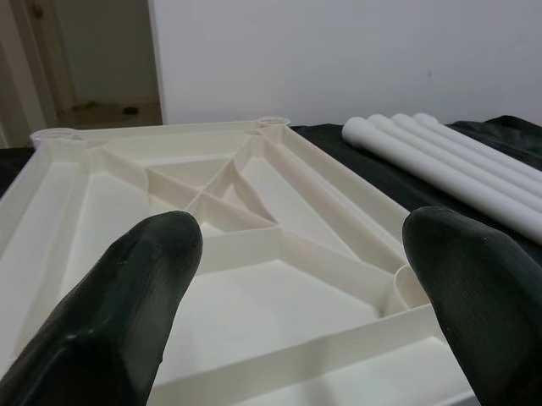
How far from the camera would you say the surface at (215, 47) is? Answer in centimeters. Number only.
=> 53.4
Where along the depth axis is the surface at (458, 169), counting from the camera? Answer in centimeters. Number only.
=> 43.8
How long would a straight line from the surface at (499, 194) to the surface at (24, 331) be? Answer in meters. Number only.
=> 0.432
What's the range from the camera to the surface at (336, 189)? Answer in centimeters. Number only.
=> 38.7
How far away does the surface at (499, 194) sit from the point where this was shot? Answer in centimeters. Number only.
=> 37.2
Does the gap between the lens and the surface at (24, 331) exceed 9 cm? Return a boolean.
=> true
